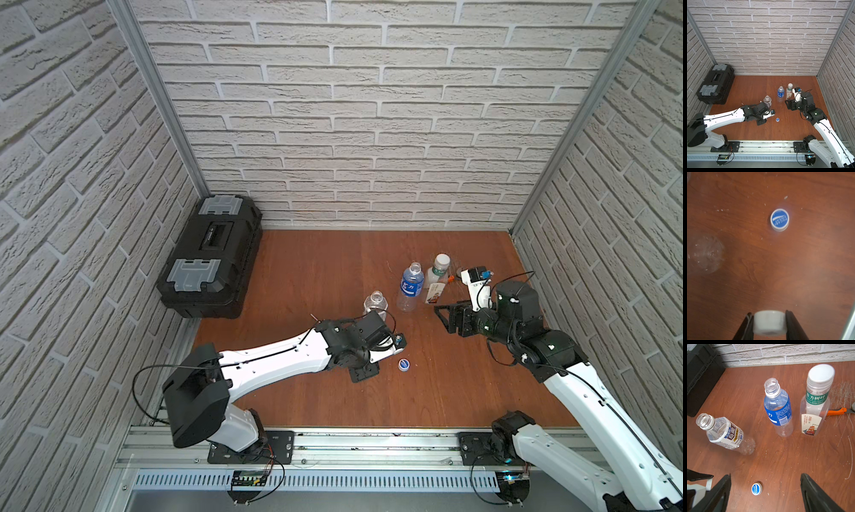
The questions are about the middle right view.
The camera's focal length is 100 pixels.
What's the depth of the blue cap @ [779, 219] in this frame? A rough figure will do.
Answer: 0.17 m
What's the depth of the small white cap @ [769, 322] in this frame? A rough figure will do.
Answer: 0.08 m
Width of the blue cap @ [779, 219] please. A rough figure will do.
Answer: 0.03 m
